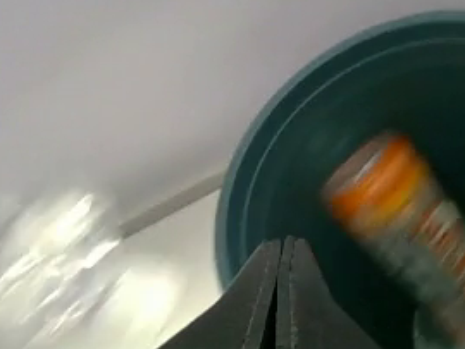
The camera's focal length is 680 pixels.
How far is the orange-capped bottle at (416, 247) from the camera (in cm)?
44.3
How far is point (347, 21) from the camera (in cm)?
69.3
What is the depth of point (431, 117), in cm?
47.1
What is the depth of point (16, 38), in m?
0.637
